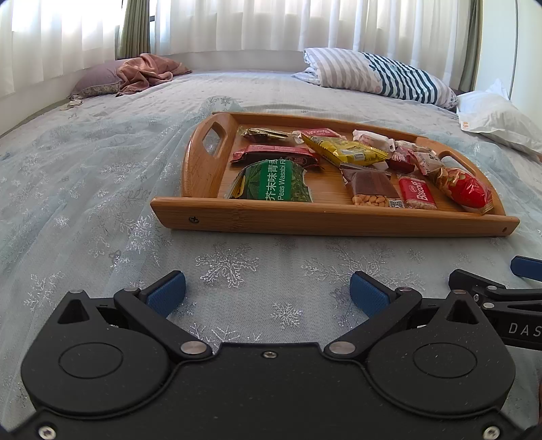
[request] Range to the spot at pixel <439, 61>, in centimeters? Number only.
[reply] 121.3
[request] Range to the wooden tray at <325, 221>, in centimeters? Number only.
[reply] 17.2
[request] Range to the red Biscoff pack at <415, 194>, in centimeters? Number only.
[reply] 21.7
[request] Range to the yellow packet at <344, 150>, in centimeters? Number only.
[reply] 26.2
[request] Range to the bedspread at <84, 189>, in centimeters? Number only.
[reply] 20.2
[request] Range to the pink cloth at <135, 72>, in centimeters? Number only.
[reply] 79.7
